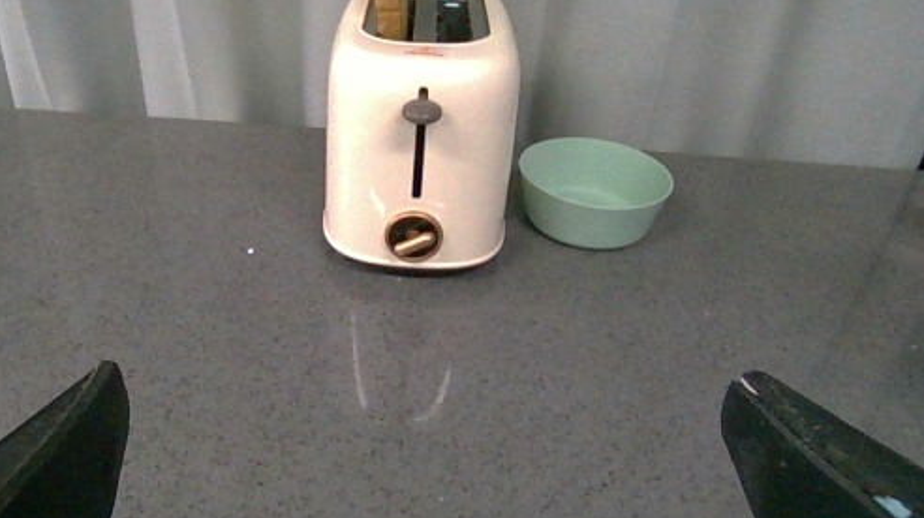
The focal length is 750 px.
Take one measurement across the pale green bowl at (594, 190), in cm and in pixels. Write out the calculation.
True size ≈ 11.2 cm
Edges: (523, 193), (671, 193)
Apparent size = 671 - 523 = 148 px
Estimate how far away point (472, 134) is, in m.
0.477
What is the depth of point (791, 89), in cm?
70.6
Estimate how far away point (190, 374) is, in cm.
45.9
